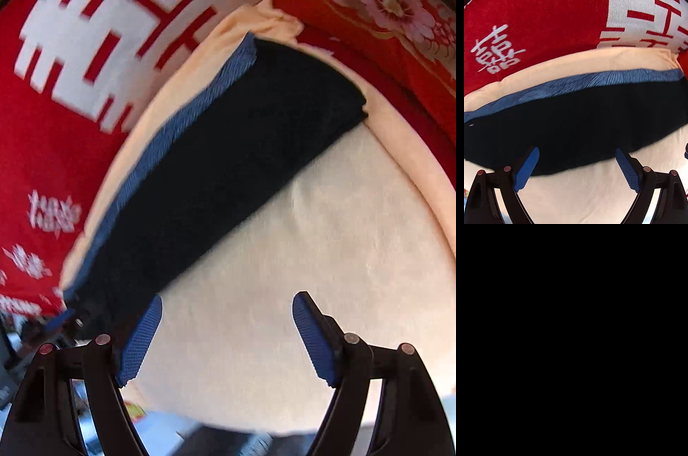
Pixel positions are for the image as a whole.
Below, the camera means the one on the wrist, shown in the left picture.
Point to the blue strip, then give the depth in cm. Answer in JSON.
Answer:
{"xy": [164, 140], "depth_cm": 22.3}

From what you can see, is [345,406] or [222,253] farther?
[222,253]

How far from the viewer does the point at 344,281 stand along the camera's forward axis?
0.14 metres

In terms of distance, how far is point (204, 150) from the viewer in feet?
0.64

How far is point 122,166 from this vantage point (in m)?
0.32

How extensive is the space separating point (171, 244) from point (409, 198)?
217 millimetres

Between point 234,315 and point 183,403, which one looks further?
point 183,403

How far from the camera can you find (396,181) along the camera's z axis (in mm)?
114

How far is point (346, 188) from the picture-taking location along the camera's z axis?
13.6cm

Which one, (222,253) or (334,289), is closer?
(334,289)

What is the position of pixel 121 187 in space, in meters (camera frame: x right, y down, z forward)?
(-0.151, -0.060, 0.278)

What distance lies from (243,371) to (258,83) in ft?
0.90

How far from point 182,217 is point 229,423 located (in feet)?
0.93

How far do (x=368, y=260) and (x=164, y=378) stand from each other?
1.063 ft

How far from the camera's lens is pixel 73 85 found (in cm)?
18.3

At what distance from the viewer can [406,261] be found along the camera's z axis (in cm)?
10.9

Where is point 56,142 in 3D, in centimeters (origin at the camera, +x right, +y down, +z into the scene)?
(-26.9, -13.9, 24.2)

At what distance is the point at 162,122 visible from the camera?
26.3cm
